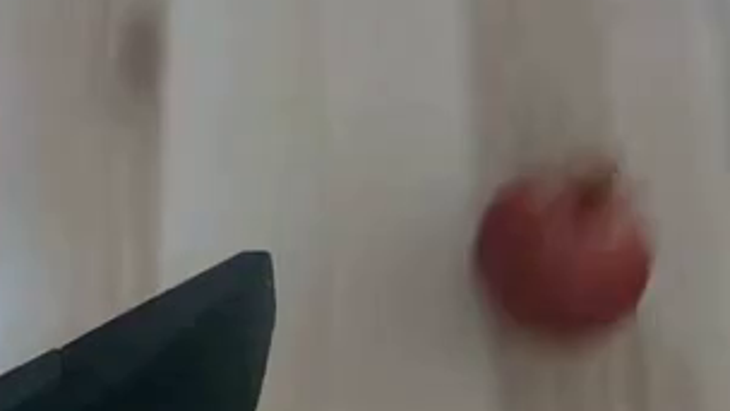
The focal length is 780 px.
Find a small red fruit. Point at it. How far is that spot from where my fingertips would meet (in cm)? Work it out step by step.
Where the fingertips would meet: pixel (541, 288), depth: about 11.0 cm
Small red fruit: pixel (560, 255), depth: about 18.9 cm
Forward = object depth - fingertip depth = 18.9 - 11.0 = 7.9 cm
Right of the fingertips: about 1.2 cm
Down from the fingertips: about 0.6 cm
Straight-line distance = sqrt(forward^2 + right^2 + down^2) = sqrt(7.9^2 + 1.2^2 + 0.6^2) = 8.0 cm
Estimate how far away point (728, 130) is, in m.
0.26
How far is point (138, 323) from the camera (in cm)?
7.9
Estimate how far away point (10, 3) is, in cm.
20.7
